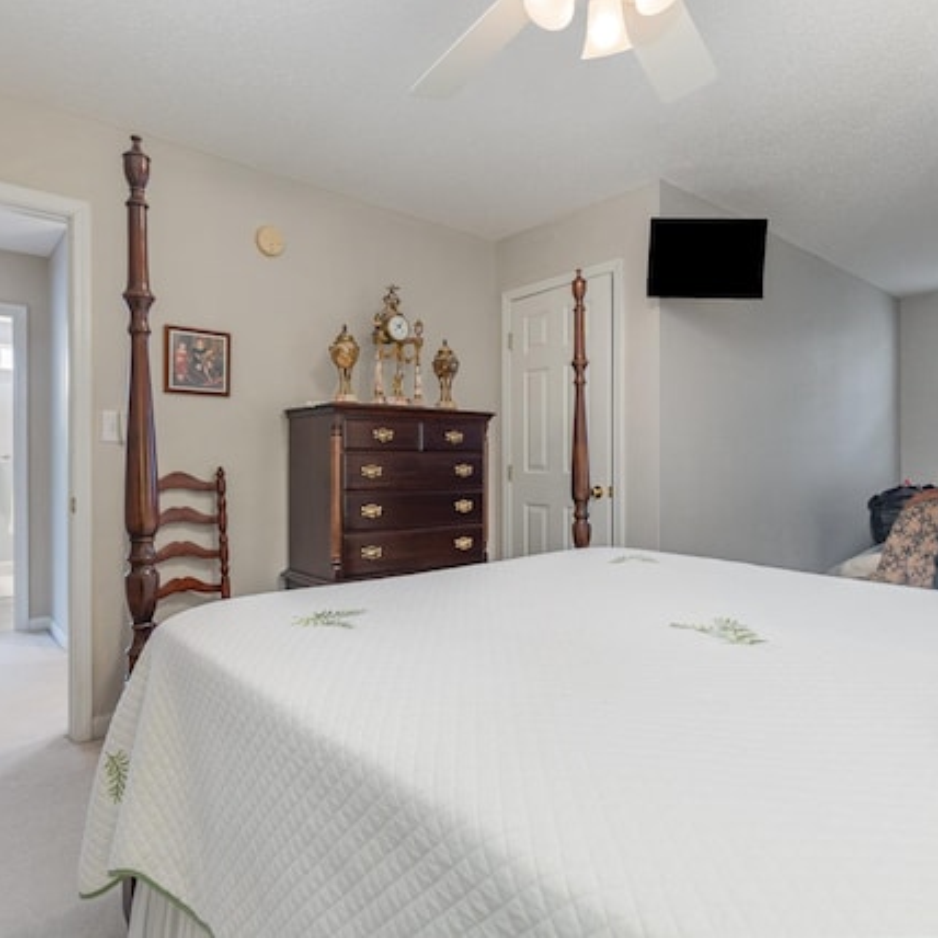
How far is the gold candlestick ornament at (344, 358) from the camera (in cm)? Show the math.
Edge pixels: (344, 324), (344, 400)
Actual span ≈ 35.5 cm
Span in pixels = 400 - 324 = 76 px
Focal length ≈ 670 px
Distance = focal length × actual span / span in pixels = 670 × 35.5 / 76 = 313.0 cm
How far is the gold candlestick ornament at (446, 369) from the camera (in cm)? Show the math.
Edge pixels: (445, 340), (445, 408)
Actual span ≈ 35.6 cm
Span in pixels = 408 - 340 = 68 px
Distance = focal length × actual span / span in pixels = 670 × 35.6 / 68 = 350.8 cm
